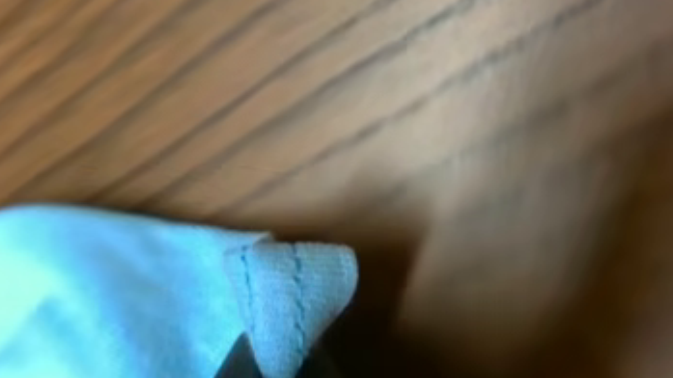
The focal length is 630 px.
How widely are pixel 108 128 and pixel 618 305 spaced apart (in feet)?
0.346

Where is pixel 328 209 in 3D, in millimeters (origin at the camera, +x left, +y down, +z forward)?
(2, 4, 122)

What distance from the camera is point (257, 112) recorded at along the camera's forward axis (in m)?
0.124

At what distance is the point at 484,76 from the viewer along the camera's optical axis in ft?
0.363

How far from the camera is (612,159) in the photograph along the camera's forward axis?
106 mm

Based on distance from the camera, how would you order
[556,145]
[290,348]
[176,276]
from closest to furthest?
1. [290,348]
2. [556,145]
3. [176,276]

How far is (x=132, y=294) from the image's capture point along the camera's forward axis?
0.132 m

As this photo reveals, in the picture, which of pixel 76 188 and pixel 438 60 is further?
pixel 76 188

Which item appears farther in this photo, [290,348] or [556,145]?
[556,145]

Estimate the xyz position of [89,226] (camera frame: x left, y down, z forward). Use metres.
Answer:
(0.055, 0.008, 0.136)

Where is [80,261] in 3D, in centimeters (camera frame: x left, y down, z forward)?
(5.7, 1.6, 13.5)

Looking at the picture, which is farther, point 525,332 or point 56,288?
point 56,288

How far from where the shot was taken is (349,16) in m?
0.116

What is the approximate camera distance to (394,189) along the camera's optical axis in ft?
0.387

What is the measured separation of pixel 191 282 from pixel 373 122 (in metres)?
0.050

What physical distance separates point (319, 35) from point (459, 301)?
0.056 meters

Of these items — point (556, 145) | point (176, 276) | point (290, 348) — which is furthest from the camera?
point (176, 276)

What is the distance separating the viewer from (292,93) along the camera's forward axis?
121 mm

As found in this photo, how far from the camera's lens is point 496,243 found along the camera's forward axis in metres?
0.114

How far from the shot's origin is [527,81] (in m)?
0.109

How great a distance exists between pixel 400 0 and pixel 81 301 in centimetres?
9.2

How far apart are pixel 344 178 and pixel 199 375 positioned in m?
0.051

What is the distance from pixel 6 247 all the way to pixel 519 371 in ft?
0.372
